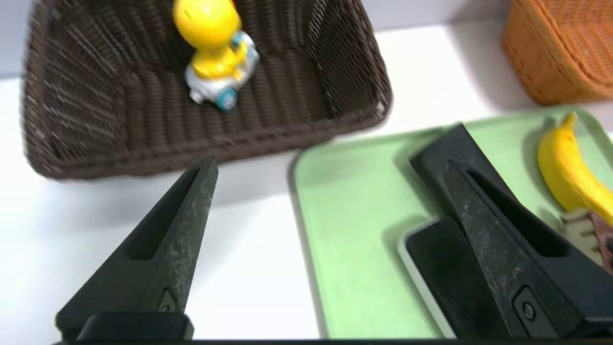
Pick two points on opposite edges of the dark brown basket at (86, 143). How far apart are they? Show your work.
Actual span: about 30.2 cm
Edge pixels: (23, 89), (391, 89)
Span in the image = 391 - 23 = 368 px
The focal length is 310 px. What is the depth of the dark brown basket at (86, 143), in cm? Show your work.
Distance = focal length * actual span / span in the image = 310 * 30.2 / 368 = 25.4 cm
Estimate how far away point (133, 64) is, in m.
0.355
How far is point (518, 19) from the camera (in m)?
0.379
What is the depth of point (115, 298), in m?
0.063
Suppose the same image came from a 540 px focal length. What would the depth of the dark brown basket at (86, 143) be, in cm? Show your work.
Distance = focal length * actual span / span in the image = 540 * 30.2 / 368 = 44.3 cm
